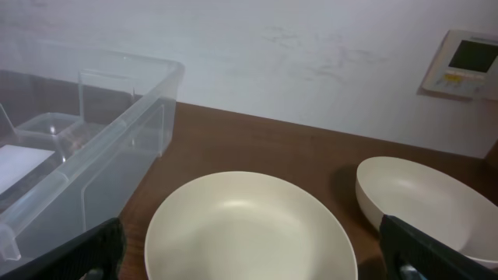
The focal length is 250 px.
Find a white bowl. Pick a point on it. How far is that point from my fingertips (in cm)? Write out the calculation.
Where the fingertips would meet: at (246, 231), depth ≈ 9.5 cm
White bowl: at (241, 228), depth ≈ 30.7 cm
Forward = object depth - fingertip depth = 30.7 - 9.5 = 21.2 cm
Right of the fingertips ≈ -0.6 cm
Down from the fingertips ≈ 7.4 cm
Total distance = √(forward² + right² + down²) = √(21.2² + (-0.6)² + 7.4²) = 22.5 cm
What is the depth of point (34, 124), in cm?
43.7
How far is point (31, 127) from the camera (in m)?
0.427
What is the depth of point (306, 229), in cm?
30.3
